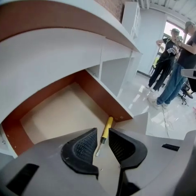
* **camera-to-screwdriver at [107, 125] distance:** 23.1 cm.
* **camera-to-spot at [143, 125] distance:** 13.7 cm.
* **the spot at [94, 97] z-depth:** 24.9 cm.
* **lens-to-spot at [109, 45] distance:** 15.6 cm.
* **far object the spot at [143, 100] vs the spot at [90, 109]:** The spot at [143, 100].
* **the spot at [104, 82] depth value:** 83.5 cm.
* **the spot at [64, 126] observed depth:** 19.1 cm.
